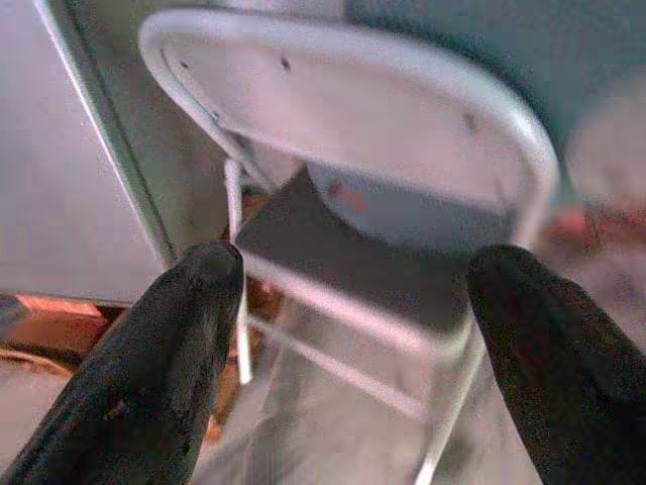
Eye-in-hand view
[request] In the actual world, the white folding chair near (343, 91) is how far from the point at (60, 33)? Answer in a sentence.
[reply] Taking depth into account, the white folding chair near (343, 91) and the point at (60, 33) are 0.282 meters apart.
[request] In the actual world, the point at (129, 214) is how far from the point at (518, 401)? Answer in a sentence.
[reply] Taking depth into account, the point at (129, 214) and the point at (518, 401) are 0.553 meters apart.
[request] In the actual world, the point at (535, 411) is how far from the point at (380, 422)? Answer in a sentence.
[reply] Taking depth into account, the point at (535, 411) and the point at (380, 422) are 0.837 meters apart.
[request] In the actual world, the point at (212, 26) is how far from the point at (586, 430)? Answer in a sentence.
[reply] Taking depth into account, the point at (212, 26) and the point at (586, 430) are 0.362 meters apart.
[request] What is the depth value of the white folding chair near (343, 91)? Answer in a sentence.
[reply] The camera sees the white folding chair near (343, 91) at a depth of 0.312 meters.
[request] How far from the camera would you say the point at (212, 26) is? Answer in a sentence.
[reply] The estimated depth of the point at (212, 26) from the camera is 0.333 meters.
